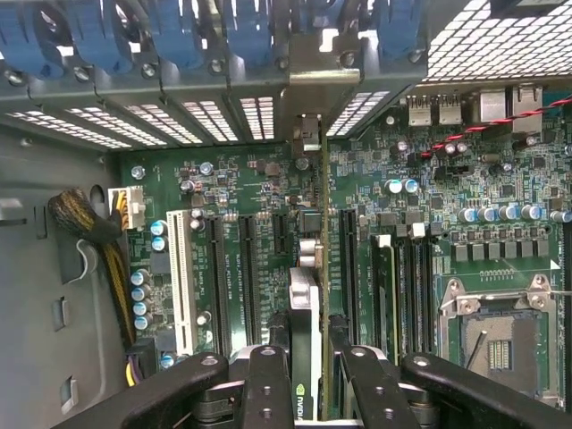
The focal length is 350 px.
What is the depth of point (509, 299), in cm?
22.3
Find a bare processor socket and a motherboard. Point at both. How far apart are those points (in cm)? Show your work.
Bare processor socket: at (496, 344), depth ≈ 22.5 cm
Motherboard: at (251, 224), depth ≈ 21.4 cm
Gap across the image ≈ 17.5 cm
Depth gap = 22.5 − 21.4 = 1.1 cm
Straight-line distance = √(gap across the image² + depth gap²) = √(17.5² + 1.1²) = 17.5 cm
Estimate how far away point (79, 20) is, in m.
0.091
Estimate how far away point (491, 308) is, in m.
0.223
